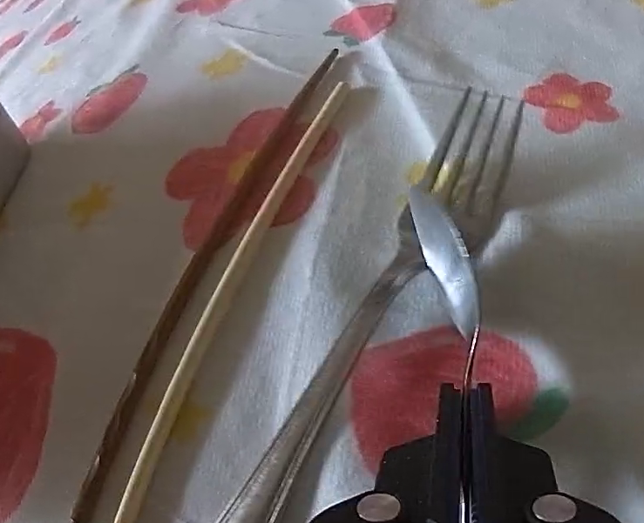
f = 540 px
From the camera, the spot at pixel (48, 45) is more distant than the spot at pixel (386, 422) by 9 inches.
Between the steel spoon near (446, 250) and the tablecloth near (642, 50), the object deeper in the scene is the tablecloth.
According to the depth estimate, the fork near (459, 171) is 7 inches from the camera.
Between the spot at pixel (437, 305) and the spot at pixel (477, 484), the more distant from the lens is the spot at pixel (437, 305).
